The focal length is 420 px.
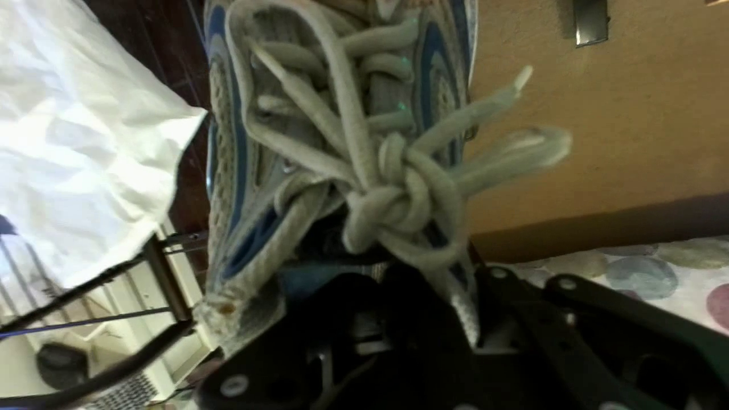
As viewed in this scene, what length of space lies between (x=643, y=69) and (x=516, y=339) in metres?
1.317

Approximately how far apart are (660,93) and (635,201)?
0.314 meters

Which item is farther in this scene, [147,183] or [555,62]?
[555,62]

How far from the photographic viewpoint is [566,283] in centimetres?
12.0

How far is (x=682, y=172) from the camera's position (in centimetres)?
118.7

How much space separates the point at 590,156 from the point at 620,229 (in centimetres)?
24.8

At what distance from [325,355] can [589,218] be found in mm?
1395

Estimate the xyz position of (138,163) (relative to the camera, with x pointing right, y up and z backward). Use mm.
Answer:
(-172, 34, -316)

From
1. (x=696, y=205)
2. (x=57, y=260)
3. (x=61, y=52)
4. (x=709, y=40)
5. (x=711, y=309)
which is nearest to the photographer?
(x=61, y=52)

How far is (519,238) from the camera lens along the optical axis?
4.573 feet

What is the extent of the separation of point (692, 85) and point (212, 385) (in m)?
1.412

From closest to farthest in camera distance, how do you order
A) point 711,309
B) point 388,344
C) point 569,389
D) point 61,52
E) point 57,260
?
point 569,389, point 388,344, point 61,52, point 57,260, point 711,309

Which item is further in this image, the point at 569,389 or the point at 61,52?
the point at 61,52

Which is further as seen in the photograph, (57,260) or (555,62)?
(555,62)

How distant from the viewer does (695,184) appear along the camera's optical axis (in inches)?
46.75

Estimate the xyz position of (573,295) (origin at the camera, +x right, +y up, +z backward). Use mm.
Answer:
(57, -24, -115)

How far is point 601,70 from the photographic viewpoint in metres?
1.160

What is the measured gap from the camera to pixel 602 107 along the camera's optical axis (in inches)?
46.84

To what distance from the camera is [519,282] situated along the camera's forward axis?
12.6cm

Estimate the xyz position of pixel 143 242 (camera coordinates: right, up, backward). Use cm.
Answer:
(-17.1, -2.7, -32.0)

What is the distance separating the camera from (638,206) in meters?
1.248

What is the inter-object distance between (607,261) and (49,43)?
1153 millimetres

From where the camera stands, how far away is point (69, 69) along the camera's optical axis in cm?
28.6
